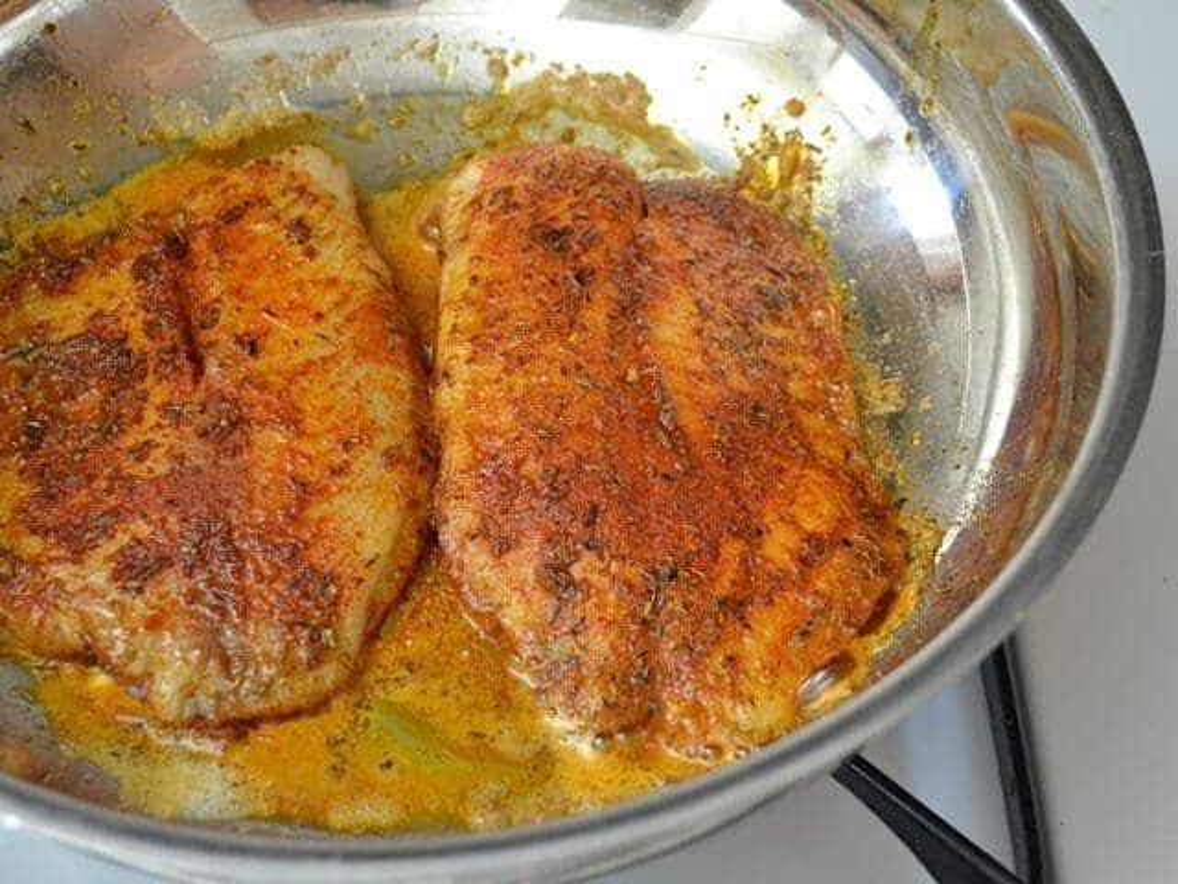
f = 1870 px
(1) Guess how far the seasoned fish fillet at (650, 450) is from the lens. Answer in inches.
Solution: Somewhere near 15.7 inches.
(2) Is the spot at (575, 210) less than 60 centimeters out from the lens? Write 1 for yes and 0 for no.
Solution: 1
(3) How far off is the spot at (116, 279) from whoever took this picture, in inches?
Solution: I'd say 16.7 inches.
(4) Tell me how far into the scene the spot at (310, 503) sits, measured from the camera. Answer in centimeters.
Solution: 39.4 centimeters.
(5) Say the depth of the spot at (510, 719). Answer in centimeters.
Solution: Maybe 39.0 centimeters.
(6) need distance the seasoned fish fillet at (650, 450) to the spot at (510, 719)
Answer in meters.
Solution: 0.064 meters
